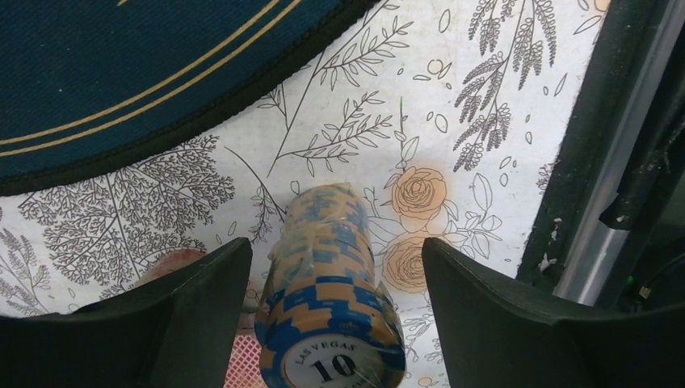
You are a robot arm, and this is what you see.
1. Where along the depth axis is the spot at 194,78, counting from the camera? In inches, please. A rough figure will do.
5 inches
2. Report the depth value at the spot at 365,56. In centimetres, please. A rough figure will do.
14 centimetres
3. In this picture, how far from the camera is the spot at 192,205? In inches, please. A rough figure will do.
6 inches
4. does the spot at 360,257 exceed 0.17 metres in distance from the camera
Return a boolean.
false
